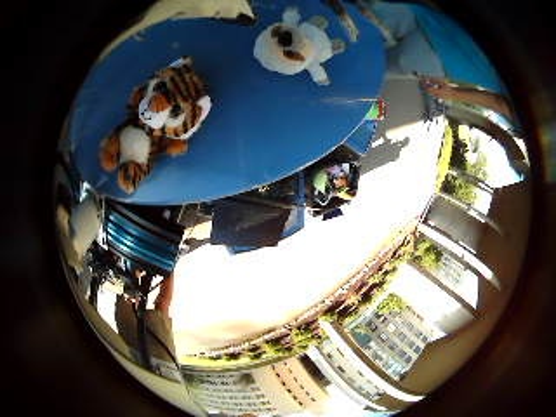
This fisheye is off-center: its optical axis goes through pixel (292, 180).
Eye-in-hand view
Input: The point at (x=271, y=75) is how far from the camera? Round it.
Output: 0.17 metres
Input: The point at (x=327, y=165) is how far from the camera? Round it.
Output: 0.89 metres
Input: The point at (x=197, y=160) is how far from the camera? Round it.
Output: 0.17 metres
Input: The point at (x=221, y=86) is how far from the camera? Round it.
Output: 0.15 metres
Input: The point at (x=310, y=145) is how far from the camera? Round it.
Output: 0.25 metres
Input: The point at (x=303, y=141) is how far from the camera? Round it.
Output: 0.24 metres
